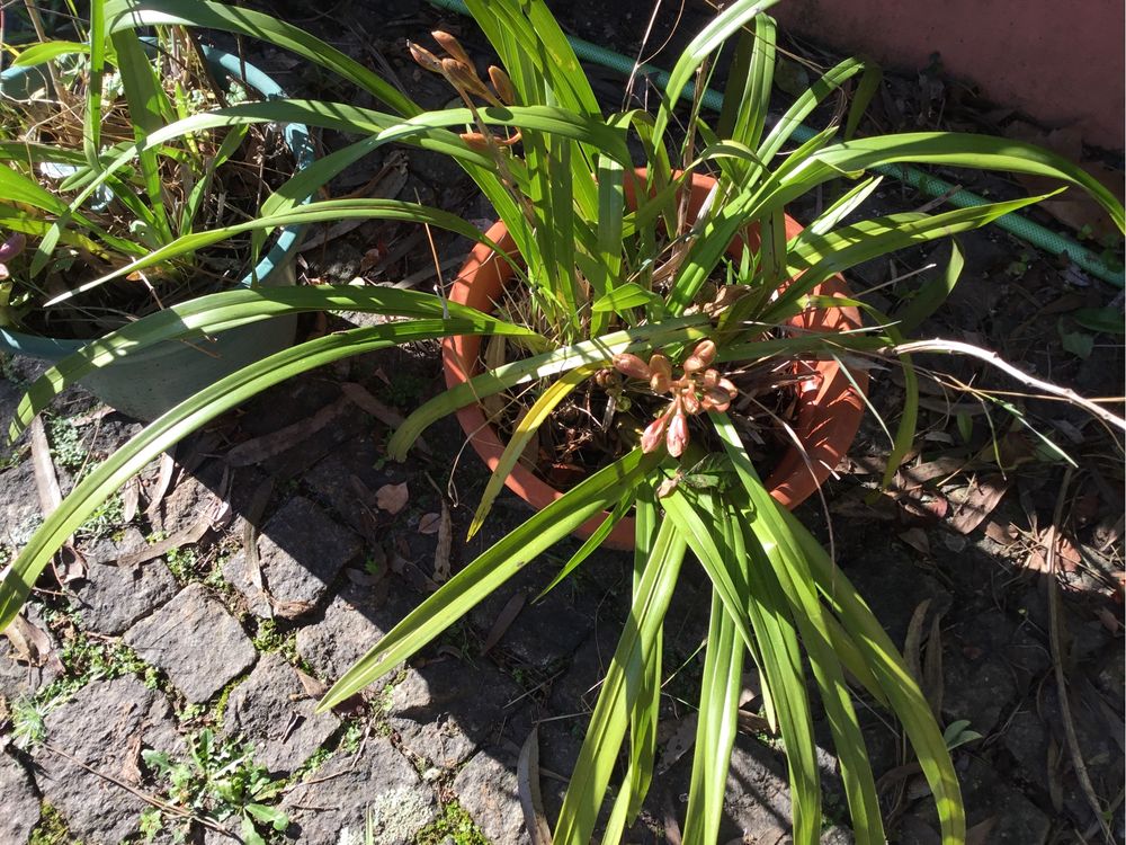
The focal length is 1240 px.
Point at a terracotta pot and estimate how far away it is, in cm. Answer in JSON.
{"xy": [814, 408], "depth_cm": 94.1}
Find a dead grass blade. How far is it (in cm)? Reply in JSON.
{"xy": [285, 436], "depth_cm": 112.8}
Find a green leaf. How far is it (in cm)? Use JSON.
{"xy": [247, 312], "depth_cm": 81.6}
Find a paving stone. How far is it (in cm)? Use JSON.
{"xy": [454, 710], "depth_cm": 106.3}
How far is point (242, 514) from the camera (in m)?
1.11
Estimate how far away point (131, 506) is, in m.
1.12
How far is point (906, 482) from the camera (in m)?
1.11
